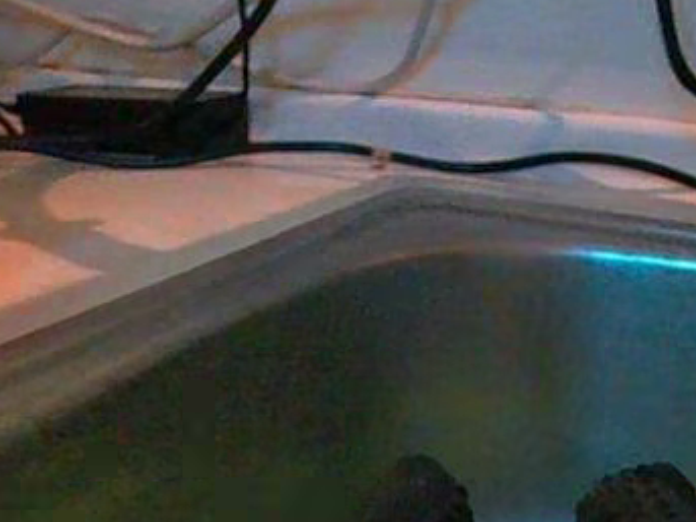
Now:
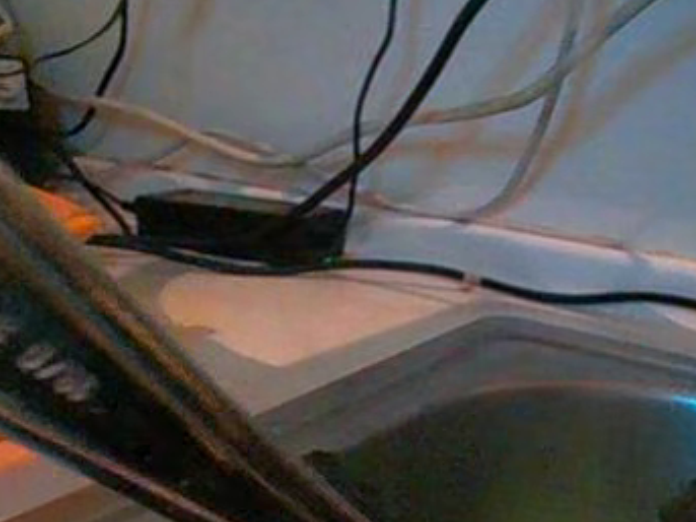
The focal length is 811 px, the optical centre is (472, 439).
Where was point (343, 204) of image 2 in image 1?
[239, 86]
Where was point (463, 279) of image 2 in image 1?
[373, 155]
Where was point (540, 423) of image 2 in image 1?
[451, 291]
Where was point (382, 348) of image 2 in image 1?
[280, 226]
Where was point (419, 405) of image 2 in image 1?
[314, 276]
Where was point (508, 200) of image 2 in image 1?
[412, 66]
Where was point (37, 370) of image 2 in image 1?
moved
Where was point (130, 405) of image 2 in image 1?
moved
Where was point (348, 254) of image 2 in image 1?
[252, 139]
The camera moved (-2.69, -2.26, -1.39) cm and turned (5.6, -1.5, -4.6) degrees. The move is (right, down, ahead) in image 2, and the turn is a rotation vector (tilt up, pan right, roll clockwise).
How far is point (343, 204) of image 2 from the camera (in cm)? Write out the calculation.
In image 1: (239, 86)
Lens distortion: small
With the camera's turn undone = (239, 86) rotated by (-5.6, 1.5, 4.6) degrees = (295, 163)
Parallax in x = 295 - 343 = -48 px
Pixels from centre = 295 - 472 = -177 px
Depth = (focal length * move right - pixels from centre * move ahead) / parallax = (811 * (-2.69) - (-177) * (-1.39)) / (-48) = (-2181.59 - 246.03) / (-48) = -2427.62 / (-48) = 50.6 cm
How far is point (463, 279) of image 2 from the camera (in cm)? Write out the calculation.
In image 1: (373, 155)
Lens distortion: small
With the camera's turn undone = (373, 155) rotated by (-5.6, 1.5, 4.6) degrees = (416, 236)
Parallax in x = 416 - 463 = -47 px
Pixels from centre = 416 - 472 = -56 px
Depth = (focal length * move right - pixels from centre * move ahead) / parallax = (811 * (-2.69) - (-56) * (-1.39)) / (-47) = (-2181.59 - 77.84) / (-47) = -2259.43 / (-47) = 48.1 cm
